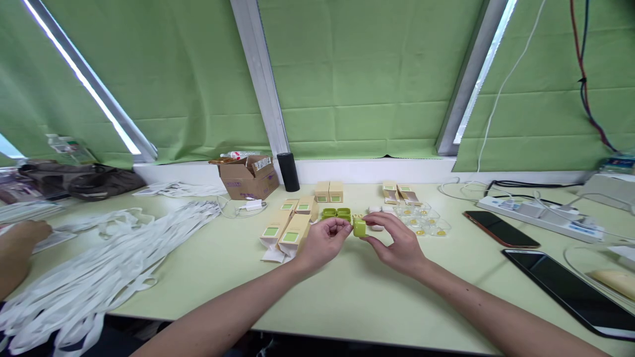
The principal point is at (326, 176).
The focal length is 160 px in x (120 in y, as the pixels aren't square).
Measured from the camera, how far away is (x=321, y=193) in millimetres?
583

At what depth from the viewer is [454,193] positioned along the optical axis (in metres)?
0.638

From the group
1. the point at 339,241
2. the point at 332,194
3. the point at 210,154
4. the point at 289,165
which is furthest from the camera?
the point at 210,154

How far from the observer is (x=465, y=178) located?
27.86 inches

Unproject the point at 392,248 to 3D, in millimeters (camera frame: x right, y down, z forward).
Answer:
(114, 166, 274)

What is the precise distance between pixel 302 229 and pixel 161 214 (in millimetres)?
578

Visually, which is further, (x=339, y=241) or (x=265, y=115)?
(x=265, y=115)

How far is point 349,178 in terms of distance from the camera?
0.779m

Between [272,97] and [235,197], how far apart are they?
564 millimetres

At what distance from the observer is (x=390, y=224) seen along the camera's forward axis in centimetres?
27.9

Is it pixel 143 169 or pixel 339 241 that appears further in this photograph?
pixel 143 169

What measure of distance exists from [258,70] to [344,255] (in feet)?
2.798

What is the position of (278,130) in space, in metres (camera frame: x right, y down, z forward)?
(-0.214, -0.280, 0.714)

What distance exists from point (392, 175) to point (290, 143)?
1.759ft

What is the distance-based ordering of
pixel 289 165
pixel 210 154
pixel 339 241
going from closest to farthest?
pixel 339 241 → pixel 289 165 → pixel 210 154

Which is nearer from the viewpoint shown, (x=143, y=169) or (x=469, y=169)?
(x=469, y=169)

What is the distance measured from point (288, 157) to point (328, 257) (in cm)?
49.2

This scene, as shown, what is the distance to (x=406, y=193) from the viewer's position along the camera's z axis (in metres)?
0.599

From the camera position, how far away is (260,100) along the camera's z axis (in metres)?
0.654

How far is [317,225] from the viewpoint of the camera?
0.306 m

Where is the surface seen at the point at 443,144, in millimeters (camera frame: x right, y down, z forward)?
(523, -194, 707)

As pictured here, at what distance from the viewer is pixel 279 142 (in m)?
0.748

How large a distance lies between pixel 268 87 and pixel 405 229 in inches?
30.48
